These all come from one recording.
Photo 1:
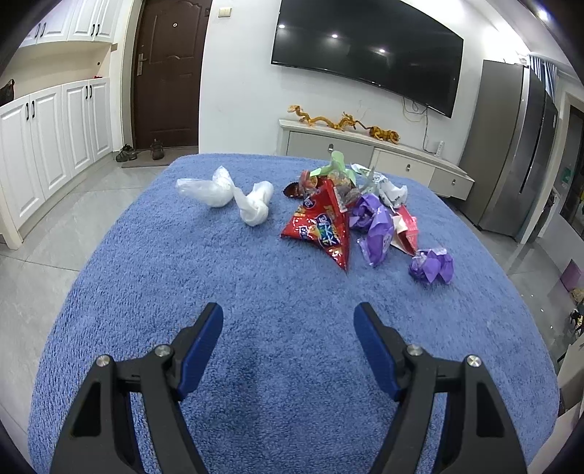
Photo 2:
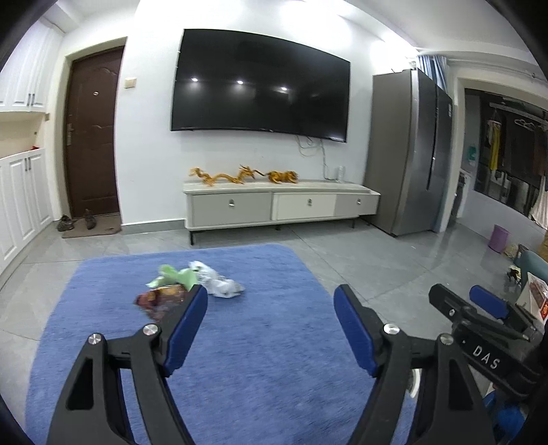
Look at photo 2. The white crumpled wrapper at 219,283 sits 36 cm from the camera.
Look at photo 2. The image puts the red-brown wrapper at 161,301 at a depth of 30 cm.
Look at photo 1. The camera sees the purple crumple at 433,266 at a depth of 20 cm.
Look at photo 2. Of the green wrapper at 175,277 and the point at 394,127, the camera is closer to the green wrapper at 175,277.
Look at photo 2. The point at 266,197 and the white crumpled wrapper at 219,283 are 126 cm apart.
